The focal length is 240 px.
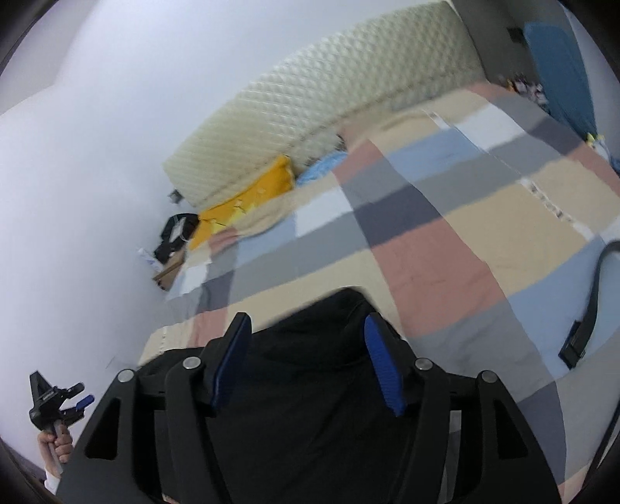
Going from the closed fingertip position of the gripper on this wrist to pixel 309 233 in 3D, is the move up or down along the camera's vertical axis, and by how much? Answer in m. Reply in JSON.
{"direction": "up", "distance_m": 0.102}

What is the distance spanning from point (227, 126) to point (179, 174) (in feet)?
1.43

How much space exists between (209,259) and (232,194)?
42.8cm

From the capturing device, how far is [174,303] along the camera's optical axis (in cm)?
91.6

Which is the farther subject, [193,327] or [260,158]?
[260,158]

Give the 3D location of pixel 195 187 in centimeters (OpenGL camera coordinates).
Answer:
(-65.1, 39.7, -123.2)

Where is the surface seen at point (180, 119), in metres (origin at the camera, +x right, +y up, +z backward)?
(-0.705, 0.753, -1.024)

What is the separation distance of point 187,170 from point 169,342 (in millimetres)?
929

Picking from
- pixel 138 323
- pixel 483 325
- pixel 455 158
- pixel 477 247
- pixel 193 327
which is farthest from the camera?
pixel 138 323

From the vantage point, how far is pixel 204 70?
32.76 inches

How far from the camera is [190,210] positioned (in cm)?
151.8

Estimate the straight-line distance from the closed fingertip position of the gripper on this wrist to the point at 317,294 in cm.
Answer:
39.2

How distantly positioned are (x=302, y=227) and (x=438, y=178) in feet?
1.38

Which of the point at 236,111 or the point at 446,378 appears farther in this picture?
the point at 236,111

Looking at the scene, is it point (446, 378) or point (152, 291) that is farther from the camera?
point (152, 291)

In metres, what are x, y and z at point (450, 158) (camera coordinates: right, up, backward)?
(0.398, 0.270, -0.537)

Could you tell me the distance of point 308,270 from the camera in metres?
0.59

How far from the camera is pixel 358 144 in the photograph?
0.77 metres

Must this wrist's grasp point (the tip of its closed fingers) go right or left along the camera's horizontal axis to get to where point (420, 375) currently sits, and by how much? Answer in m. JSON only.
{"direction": "right", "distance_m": 0.037}

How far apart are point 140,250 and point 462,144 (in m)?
1.69

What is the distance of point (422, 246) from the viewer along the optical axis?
17.25 inches

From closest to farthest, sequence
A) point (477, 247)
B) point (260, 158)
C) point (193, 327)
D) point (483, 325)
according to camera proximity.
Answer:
1. point (483, 325)
2. point (477, 247)
3. point (193, 327)
4. point (260, 158)

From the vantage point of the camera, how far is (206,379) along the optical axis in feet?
0.22

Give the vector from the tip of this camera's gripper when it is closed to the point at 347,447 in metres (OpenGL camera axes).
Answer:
(0.048, -0.199, -0.091)

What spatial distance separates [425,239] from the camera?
0.45 m

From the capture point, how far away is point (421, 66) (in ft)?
2.21

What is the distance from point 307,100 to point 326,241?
687mm
